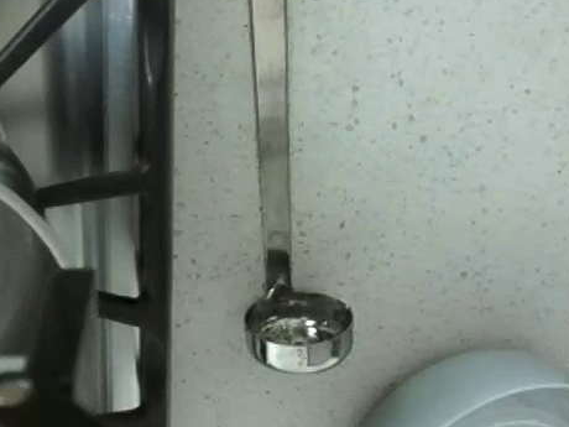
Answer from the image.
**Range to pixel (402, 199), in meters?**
That's 0.503 m.

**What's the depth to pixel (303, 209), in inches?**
19.0 in, roughly.

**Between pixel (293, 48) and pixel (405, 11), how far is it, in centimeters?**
6.0 cm

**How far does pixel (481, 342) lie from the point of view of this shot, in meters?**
Its depth is about 0.564 m.

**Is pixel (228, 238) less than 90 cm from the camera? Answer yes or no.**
Yes

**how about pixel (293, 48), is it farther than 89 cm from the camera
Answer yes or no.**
No

